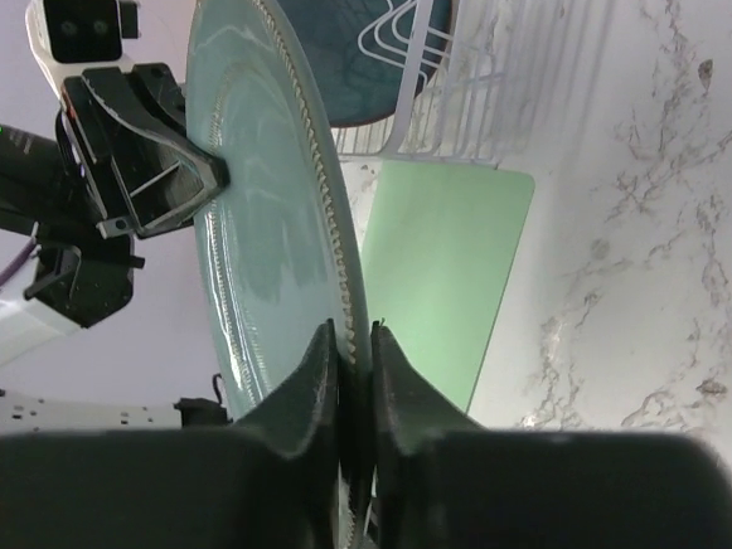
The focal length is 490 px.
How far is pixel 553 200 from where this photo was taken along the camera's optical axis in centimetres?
33.0

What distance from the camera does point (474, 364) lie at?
14.97 inches

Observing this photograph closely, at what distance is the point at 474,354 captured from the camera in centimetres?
38.1

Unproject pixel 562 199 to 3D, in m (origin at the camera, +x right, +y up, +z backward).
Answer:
(0.130, 0.050, -0.324)

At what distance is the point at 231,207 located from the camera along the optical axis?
254mm

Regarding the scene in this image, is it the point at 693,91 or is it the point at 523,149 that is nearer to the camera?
the point at 693,91

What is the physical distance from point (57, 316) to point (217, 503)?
439 mm

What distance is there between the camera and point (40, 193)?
13.38 inches

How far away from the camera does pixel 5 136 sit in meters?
0.325

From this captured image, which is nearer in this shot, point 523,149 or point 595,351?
point 595,351

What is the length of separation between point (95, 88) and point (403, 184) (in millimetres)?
287

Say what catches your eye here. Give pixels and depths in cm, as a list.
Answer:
- dark blue plate (330, 53): 41.2 cm

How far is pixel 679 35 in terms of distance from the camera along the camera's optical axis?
267mm

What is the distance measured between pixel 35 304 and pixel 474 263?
0.348 m

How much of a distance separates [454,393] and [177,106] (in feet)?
0.948

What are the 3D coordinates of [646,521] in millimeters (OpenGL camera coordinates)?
(18, -15, -31)

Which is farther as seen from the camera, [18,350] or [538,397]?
[18,350]

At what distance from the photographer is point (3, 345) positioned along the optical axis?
406 millimetres
